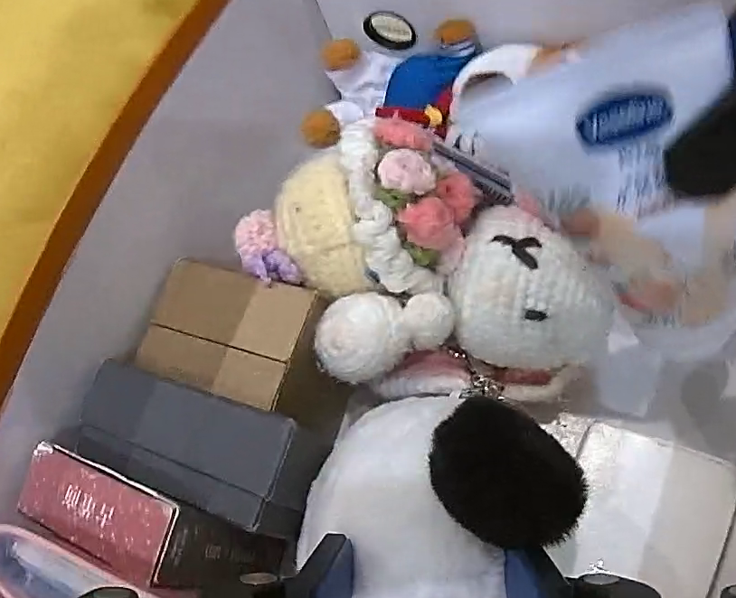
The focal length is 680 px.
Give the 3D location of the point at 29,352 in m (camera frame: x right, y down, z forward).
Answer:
(-0.086, 0.011, 0.156)

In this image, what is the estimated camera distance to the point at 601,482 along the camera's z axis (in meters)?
0.20

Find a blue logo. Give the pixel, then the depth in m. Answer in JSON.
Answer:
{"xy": [624, 117], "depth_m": 0.129}

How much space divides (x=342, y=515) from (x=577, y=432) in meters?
0.11

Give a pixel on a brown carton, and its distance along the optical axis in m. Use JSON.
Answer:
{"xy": [241, 331], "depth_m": 0.187}

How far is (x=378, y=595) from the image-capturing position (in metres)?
0.12

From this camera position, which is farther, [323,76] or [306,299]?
[323,76]

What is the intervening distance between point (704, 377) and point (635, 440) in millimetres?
37

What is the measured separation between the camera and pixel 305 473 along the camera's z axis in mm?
165

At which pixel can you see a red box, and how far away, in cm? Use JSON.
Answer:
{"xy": [106, 521], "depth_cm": 14.7}

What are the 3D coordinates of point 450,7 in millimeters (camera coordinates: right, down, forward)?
(29, -113, 240)

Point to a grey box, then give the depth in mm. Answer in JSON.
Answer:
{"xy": [196, 440], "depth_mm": 164}

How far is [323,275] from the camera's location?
198mm

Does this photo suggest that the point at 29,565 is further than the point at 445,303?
No

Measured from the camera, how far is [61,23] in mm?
279

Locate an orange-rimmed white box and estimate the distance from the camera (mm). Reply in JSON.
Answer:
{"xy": [97, 214], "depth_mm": 169}

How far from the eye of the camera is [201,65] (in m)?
0.20

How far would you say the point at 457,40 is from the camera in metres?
0.25

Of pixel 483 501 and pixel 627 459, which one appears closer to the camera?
pixel 483 501

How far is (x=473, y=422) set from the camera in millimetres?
129

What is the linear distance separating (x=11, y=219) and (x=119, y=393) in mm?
135

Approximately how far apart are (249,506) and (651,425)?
141 mm

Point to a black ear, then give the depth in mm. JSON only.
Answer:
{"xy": [509, 474], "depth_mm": 123}
